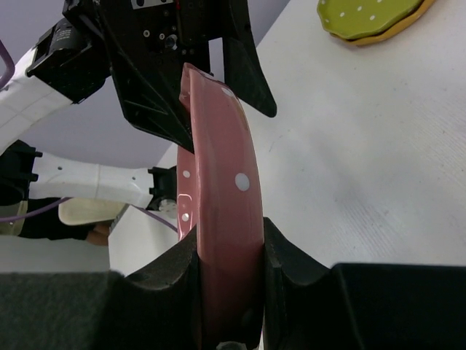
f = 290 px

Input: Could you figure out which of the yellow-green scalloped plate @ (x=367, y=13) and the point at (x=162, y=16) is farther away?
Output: Of the pair the yellow-green scalloped plate @ (x=367, y=13) and the point at (x=162, y=16), the one farther out is the yellow-green scalloped plate @ (x=367, y=13).
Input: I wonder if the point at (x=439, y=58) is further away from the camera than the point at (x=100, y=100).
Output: No.
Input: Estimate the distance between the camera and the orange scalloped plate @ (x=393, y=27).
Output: The camera is separated from the orange scalloped plate @ (x=393, y=27) by 413 mm.
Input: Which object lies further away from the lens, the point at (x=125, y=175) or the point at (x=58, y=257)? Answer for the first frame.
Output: Seen from the camera, of the point at (x=125, y=175) and the point at (x=58, y=257) the further one is the point at (x=58, y=257).
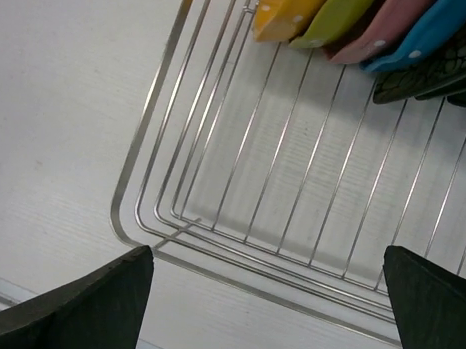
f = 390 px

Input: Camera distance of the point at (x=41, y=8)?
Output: The distance between the lens and the point at (x=41, y=8) is 398 mm.
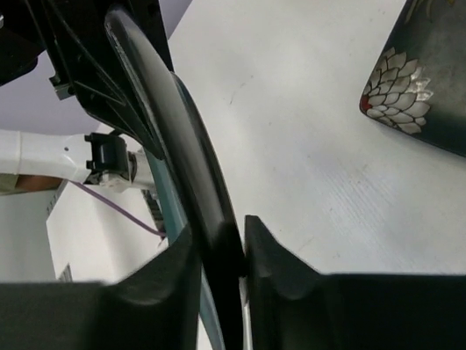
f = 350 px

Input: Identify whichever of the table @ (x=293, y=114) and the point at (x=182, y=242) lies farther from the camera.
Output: Of the table @ (x=293, y=114) and the point at (x=182, y=242), the more distant from the viewpoint is the table @ (x=293, y=114).
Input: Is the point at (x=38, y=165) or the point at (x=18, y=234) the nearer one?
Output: The point at (x=38, y=165) and the point at (x=18, y=234) differ in depth, and the closer of them is the point at (x=38, y=165).
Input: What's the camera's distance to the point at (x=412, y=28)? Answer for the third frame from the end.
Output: The depth of the point at (x=412, y=28) is 415 mm.
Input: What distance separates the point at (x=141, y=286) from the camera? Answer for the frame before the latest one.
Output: The range from the camera to the point at (x=141, y=286) is 139 mm.
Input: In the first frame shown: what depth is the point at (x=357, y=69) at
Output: The estimated depth of the point at (x=357, y=69) from the camera is 468 mm.
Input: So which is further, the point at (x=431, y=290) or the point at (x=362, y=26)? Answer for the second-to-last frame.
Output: Between the point at (x=431, y=290) and the point at (x=362, y=26), the one lying at greater depth is the point at (x=362, y=26).
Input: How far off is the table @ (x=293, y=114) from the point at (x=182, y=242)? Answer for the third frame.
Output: From the point at (x=182, y=242) to the table @ (x=293, y=114) it is 400 mm.
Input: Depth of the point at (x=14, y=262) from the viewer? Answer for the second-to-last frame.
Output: The point at (x=14, y=262) appears at a camera distance of 382 mm.
